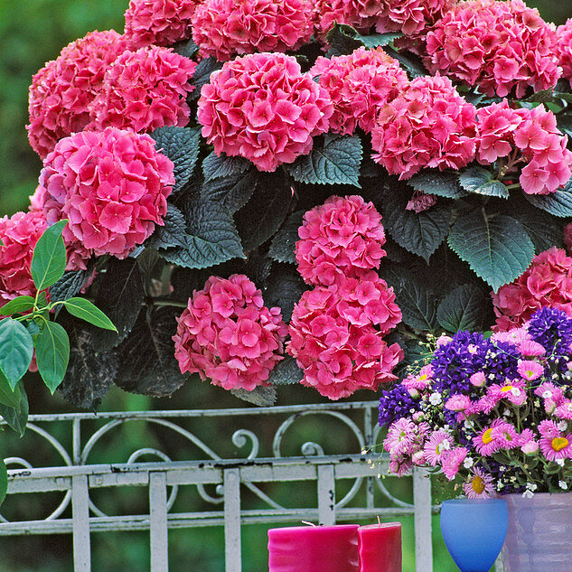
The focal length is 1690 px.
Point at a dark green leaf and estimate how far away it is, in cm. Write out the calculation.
Location: (492, 246)
Edge pixels: (454, 222), (526, 267)
Span in the image = √((526 − 454)² + (267 − 222)²) = 85 px
Physical span ≈ 12.7 cm
Depth = focal length × physical span / span in the image = 1690 × 12.7 / 85 = 252.5 cm
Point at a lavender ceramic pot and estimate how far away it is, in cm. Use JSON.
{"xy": [554, 543], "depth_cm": 223.7}
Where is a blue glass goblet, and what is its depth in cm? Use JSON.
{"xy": [474, 543], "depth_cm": 223.2}
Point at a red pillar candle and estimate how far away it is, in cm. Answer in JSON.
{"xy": [313, 568], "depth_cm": 233.7}
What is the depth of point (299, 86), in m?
2.51
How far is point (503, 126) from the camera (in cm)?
249.7
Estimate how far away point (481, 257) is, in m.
2.49
